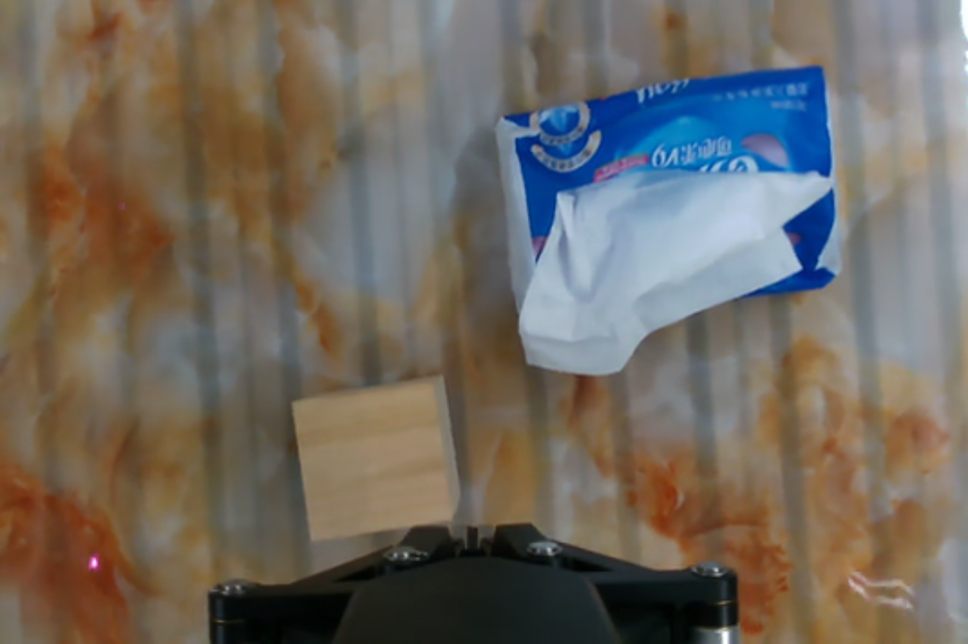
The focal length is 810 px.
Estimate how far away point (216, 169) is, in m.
0.406
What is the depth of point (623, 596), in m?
0.131
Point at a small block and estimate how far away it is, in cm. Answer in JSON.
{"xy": [373, 433], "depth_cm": 34.4}
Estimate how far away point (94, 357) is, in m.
0.406
